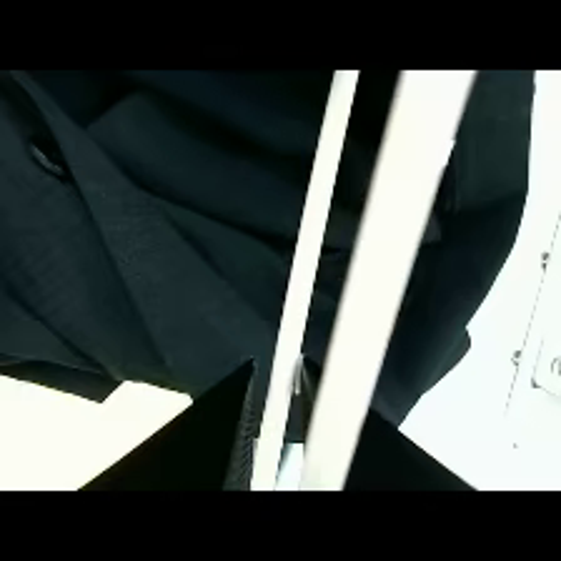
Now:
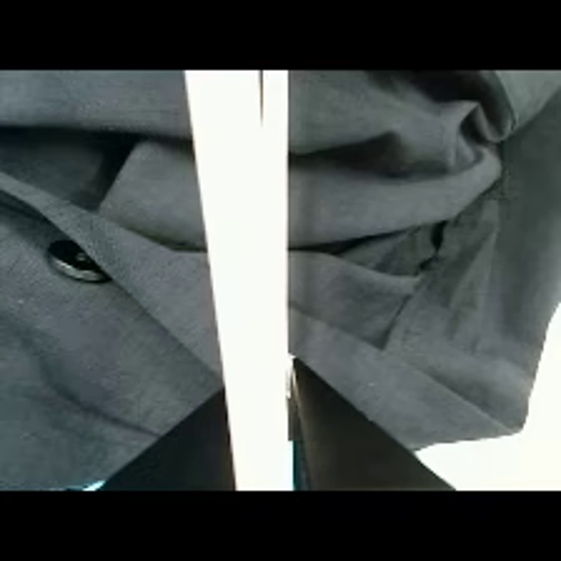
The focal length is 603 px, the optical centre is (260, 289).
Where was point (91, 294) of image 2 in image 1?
[51, 185]
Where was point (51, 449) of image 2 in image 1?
out of view
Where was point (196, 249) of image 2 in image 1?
[153, 192]
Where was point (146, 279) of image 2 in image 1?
[102, 192]
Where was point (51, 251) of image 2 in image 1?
[32, 140]
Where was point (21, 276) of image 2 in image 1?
out of view
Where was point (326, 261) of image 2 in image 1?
[257, 247]
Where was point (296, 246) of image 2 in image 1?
[236, 225]
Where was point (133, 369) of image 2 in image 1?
[61, 264]
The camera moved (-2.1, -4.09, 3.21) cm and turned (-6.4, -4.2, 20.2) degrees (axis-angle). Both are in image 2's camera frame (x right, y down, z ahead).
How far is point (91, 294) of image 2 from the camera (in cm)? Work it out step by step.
Match in image 1: (51, 185)
Lens distortion: small
Without the rotation = (51, 185) rotated by (6.4, 4.2, -20.2) degrees = (61, 190)
Parallax in y = 190 - 294 = -104 px
Pixels from centre = 190 - 289 = -99 px
Depth = (focal length * move down - pixels from centre * move ahead) / parallax = (603 * (-4.09) - (-99) * 3.21) / (-104) = (-2466.27 - (-317.79)) / (-104) = -2148.48 / (-104) = 20.7 cm
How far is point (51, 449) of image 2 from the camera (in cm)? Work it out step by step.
Match in image 1: out of view, so can't triangulate
Estimated depth ≈ 21.7 cm
